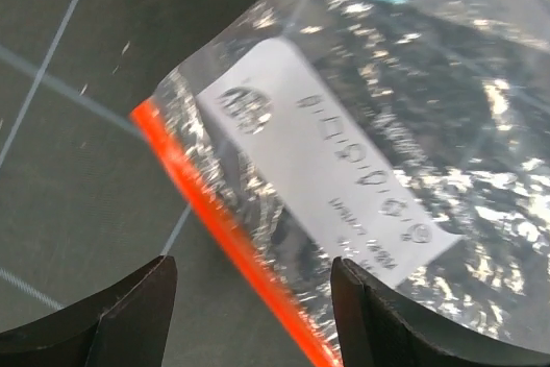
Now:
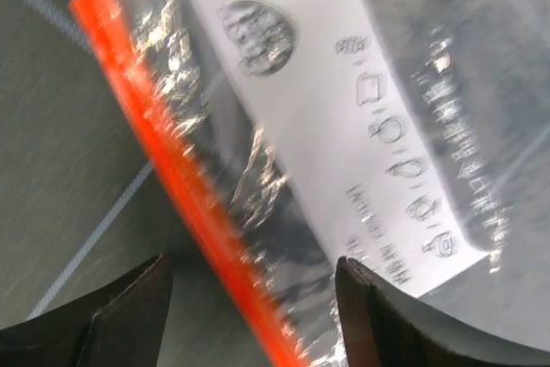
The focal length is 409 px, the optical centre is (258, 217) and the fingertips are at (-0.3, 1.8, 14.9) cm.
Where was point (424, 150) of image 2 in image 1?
[383, 163]
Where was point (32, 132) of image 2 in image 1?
[116, 197]
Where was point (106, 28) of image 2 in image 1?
[151, 124]
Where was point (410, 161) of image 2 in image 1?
[374, 173]
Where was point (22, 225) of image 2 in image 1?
[115, 257]
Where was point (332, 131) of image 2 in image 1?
[309, 161]
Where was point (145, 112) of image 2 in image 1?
[180, 171]
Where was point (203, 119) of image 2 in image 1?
[218, 169]
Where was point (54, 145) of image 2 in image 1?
[129, 203]
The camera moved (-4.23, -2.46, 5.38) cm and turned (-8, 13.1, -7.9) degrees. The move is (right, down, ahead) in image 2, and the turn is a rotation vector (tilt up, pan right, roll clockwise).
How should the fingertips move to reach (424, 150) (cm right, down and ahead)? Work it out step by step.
In image 1: (383, 163)
Lens distortion: small
Corrected for the turn = (383, 163) rotated by (8, -13.1, 7.9) degrees = (298, 118)
Disparity in x = 298 - 424 = -126 px
Pixels from centre = 298 - 258 = 40 px
Depth = (focal length * move right - pixels from centre * move ahead) / disparity = (409 * (-4.23) - 40 * 5.38) / (-126) = (-1730.07 - 215.2) / (-126) = -1945.27 / (-126) = 15.4 cm
Right of the camera = (x - centre x) * depth / focal length = (424 - 258) * 15.4 / 409 = 6.3 cm
Down from the camera = (y - centre y) * depth / focal length = (150 - 217) * 15.4 / 409 = -2.5 cm
From the fingertips = (right, down, depth) - fingertips = (6.3, -2.5, 15.4) - (-0.3, 1.8, 14.9) = (6.6, -4.3, 0.5) cm
Would closing now pinch that exact spot? no
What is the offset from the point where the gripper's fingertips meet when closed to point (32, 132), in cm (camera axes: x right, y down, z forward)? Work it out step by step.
In image 1: (116, 197)
Lens distortion: small
Corrected for the turn = (116, 197) rotated by (8, -13.1, 7.9) degrees = (5, 104)
Disparity in y = 104 - 132 = -28 px
Pixels from centre = 104 - 217 = -113 px
Depth = (focal length * move down - pixels from centre * move ahead) / disparity = (409 * (-2.46) - (-113) * 5.38) / (-28) = (-1006.14 - (-607.94)) / (-28) = -398.2 / (-28) = 14.2 cm
Right of the camera = (x - centre x) * depth / focal length = (32 - 258) * 14.2 / 409 = -7.8 cm
Down from the camera = (y - centre y) * depth / focal length = (132 - 217) * 14.2 / 409 = -3.0 cm
From the fingertips = (right, down, depth) - fingertips = (-7.8, -3.0, 14.2) - (-0.3, 1.8, 14.9) = (-7.5, -4.8, -0.7) cm
Would closing now pinch that exact spot? no
